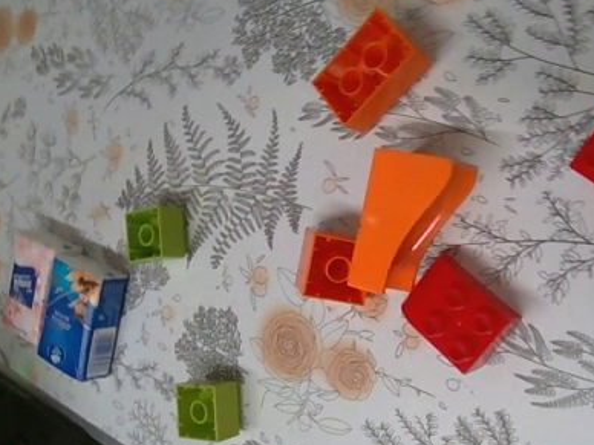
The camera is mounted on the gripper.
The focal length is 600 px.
### Setting something down next to the packet at (69, 309) but not between the packet at (69, 309) and the orange square, which side of the packet at (69, 309) should it go, left or right?
A: left
B: right
A: left

### If I stand where the camera is, which way do I move my hand to go from the small red block at (460, 312) to the orange square, right or left?
A: left
B: right
A: left

### Moving the small red block at (460, 312) only sideways to close the gap with the packet at (69, 309), does it go right or left?
A: left
B: right
A: left

### If an editor dragged the two together until they overlapped, respecting occlusion by depth, which of the packet at (69, 309) or the small red block at (460, 312) would get covered?
A: the small red block
B: the packet
B: the packet

